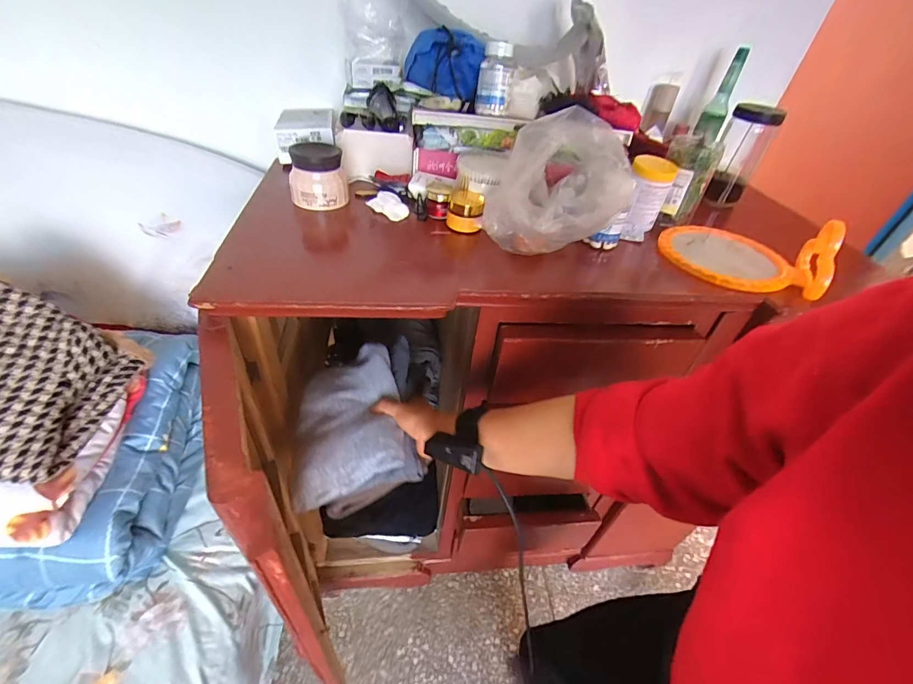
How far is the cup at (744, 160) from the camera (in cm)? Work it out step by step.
Endpoints: (765, 104), (709, 202)
True size ≈ 21.6 cm
Apparent size = sqrt((765 - 709)^2 + (202 - 104)^2) = 113 px
Focal length ≈ 410 px
Depth = focal length * true size / apparent size = 410 * 21.6 / 113 = 78.4 cm
